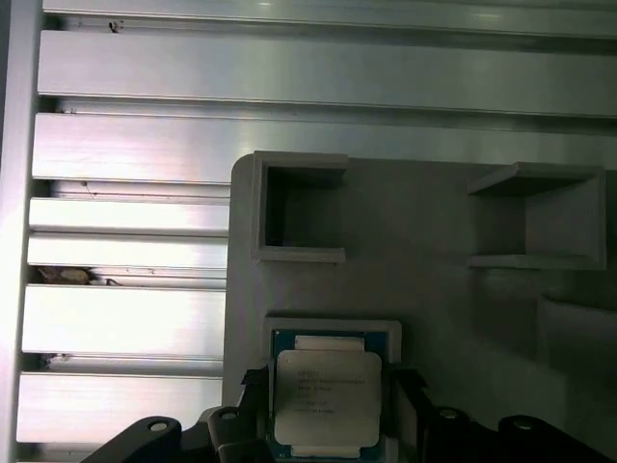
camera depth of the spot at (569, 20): 0.185 m
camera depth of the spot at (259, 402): 0.118 m
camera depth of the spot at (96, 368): 0.175 m
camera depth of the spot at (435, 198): 0.173 m
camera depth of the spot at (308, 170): 0.140 m
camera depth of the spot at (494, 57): 0.183 m
